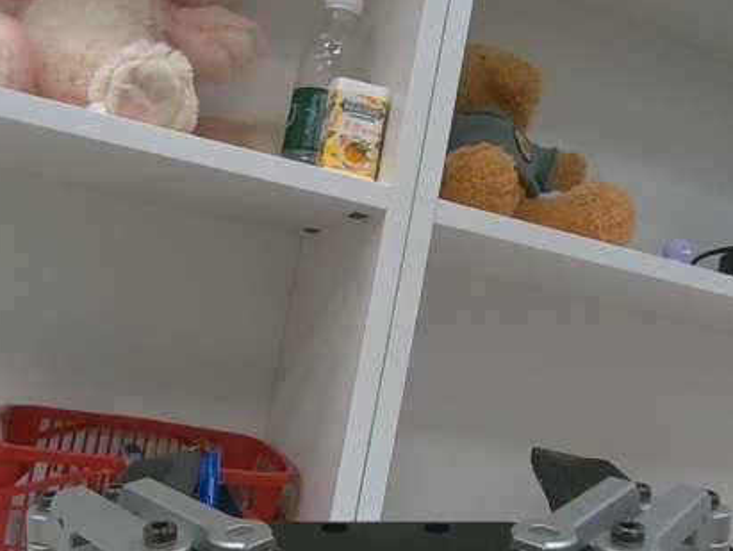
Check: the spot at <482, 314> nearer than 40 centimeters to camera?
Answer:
No
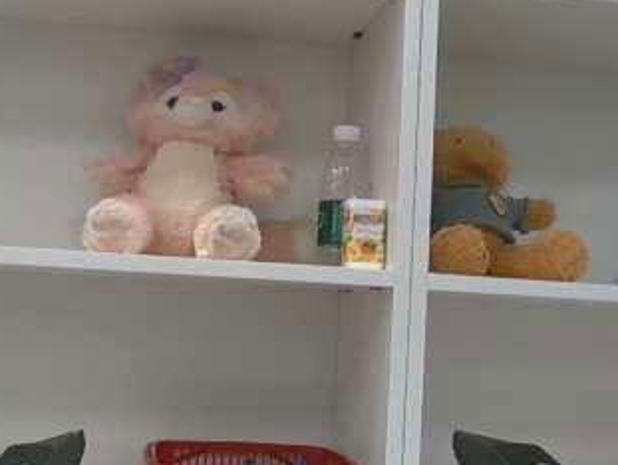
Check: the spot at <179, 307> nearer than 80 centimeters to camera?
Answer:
No
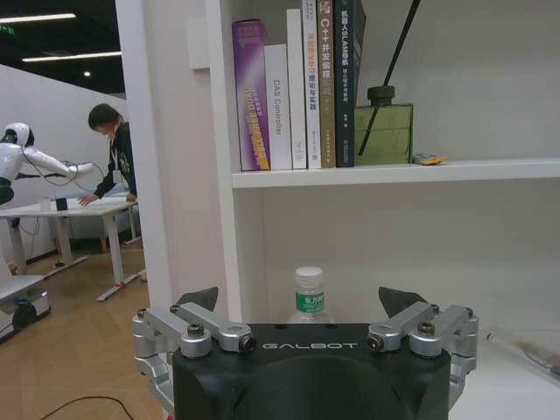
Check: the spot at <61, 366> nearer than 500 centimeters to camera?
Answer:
Yes
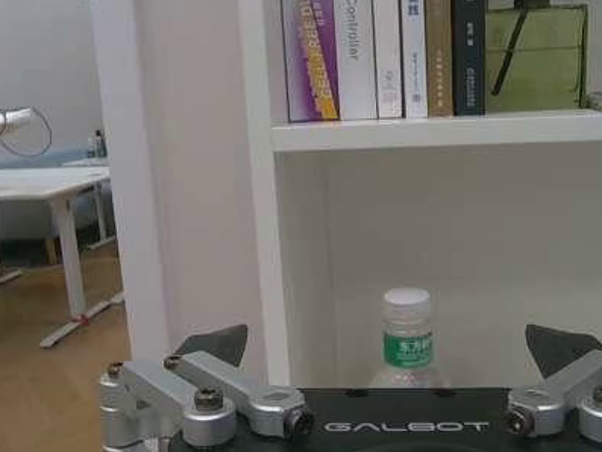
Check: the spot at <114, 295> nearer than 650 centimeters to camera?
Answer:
Yes
